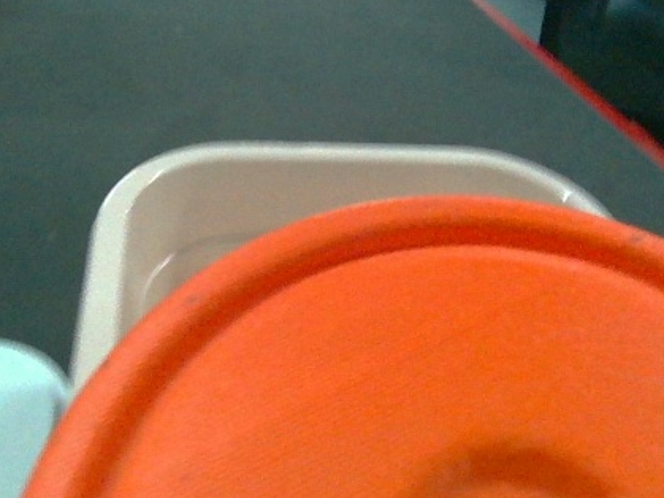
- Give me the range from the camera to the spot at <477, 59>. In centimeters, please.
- 88.4 cm
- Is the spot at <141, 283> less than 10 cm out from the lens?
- no
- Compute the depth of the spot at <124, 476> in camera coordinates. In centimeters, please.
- 7.6 cm
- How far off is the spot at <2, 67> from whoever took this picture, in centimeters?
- 67.0 cm
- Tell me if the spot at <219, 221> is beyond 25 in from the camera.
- no
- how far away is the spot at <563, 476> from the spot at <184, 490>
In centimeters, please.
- 4.7 cm
